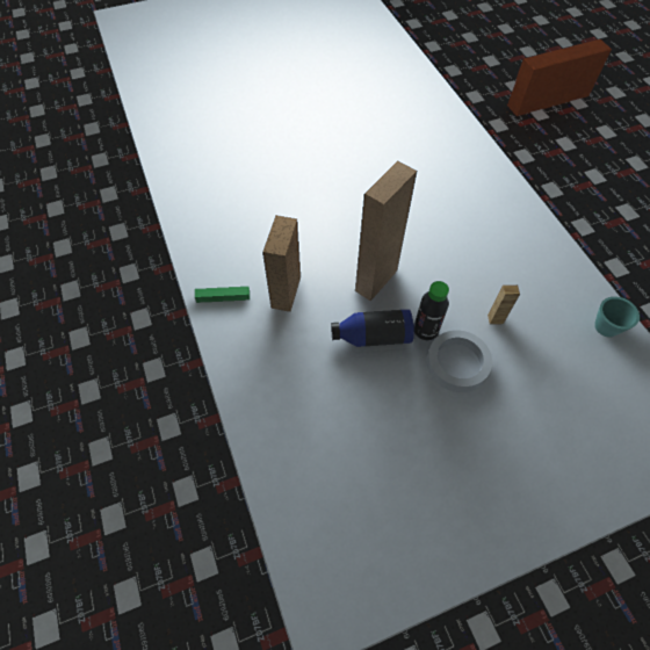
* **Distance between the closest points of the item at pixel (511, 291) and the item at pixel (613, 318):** 15 cm
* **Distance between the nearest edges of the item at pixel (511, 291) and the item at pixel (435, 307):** 9 cm
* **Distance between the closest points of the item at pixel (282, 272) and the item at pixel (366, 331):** 8 cm
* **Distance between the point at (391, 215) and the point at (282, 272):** 19 cm
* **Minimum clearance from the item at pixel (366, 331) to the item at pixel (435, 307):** 1 cm
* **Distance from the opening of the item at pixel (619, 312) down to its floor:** 5 cm
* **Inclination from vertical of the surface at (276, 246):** 90 degrees
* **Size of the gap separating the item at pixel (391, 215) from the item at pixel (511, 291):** 18 cm
